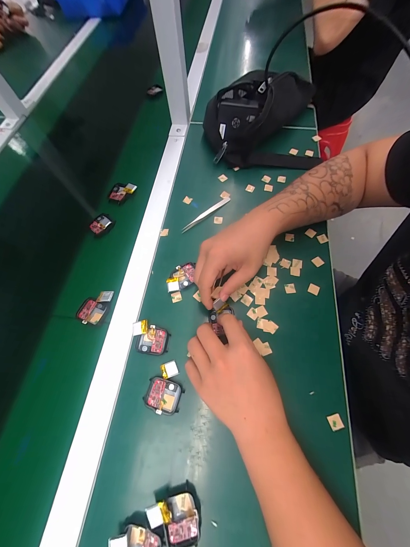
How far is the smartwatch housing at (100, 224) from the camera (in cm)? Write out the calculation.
Edge pixels: (93, 233), (110, 217)
Physical size across the view ≈ 4.4 cm
Apparent size = √((110 − 93)² + (233 − 217)²) = 23 px
Focal length ≈ 210 px
Distance from the camera = focal length × physical size ÷ apparent size = 210 × 4.4 ÷ 23 = 40.2 cm
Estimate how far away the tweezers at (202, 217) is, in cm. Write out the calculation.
Edge pixels: (181, 231), (230, 197)
Physical size across the view ≈ 11.1 cm
Apparent size = √((230 − 181)² + (231 − 197)²) = 60 px
Distance from the camera = focal length × physical size ÷ apparent size = 210 × 11.1 ÷ 60 = 38.9 cm
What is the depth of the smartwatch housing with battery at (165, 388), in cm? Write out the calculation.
Edge pixels: (173, 360), (158, 414)
Physical size across the view ≈ 7.4 cm
Apparent size = √((173 − 158)² + (414 − 360)²) = 56 px
Distance from the camera = focal length × physical size ÷ apparent size = 210 × 7.4 ÷ 56 = 27.8 cm
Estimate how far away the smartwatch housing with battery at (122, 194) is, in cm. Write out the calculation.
Edge pixels: (110, 201), (130, 183)
Physical size across the view ≈ 5.4 cm
Apparent size = √((130 − 110)² + (201 − 183)²) = 27 px
Distance from the camera = focal length × physical size ÷ apparent size = 210 × 5.4 ÷ 27 = 42.0 cm
